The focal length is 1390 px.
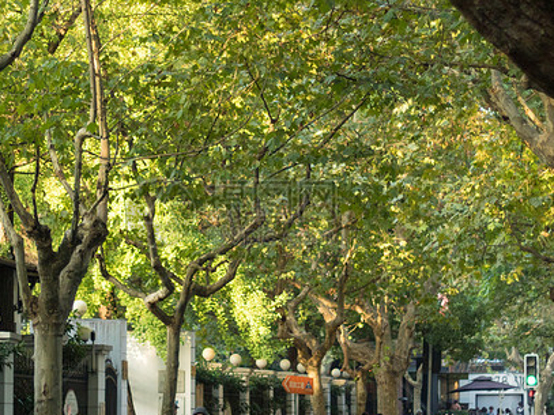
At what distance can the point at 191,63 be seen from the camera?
68.9 feet

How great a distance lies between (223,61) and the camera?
64.1 feet

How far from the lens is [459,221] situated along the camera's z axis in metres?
25.5

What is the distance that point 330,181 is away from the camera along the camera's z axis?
74.7 feet

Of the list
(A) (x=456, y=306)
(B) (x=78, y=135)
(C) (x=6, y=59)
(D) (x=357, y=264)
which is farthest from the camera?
(A) (x=456, y=306)

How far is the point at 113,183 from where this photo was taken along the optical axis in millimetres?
24811

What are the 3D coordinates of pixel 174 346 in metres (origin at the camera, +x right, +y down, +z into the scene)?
(-1.73, 2.36, 23.57)

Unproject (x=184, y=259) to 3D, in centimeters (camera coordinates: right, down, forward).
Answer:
(-194, 108, 2913)

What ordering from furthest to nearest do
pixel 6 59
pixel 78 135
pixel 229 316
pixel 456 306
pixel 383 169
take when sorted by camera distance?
pixel 456 306, pixel 229 316, pixel 383 169, pixel 78 135, pixel 6 59

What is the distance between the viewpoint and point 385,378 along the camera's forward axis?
1658 inches

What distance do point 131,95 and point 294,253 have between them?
1284 centimetres

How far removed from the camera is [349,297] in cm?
3735

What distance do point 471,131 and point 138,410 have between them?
33.1ft

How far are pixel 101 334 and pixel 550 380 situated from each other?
44617 mm

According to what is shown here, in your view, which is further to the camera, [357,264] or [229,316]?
[229,316]

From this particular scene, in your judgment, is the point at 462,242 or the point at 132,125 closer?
the point at 132,125

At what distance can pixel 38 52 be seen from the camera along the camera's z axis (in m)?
20.3

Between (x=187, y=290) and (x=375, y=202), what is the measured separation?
11.4 ft

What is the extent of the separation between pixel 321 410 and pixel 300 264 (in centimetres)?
383

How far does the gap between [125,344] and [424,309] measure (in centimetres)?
1473

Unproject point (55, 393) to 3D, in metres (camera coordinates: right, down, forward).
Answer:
(-3.06, 2.57, 19.09)

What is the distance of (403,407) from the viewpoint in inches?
3025

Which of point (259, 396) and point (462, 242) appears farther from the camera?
point (259, 396)
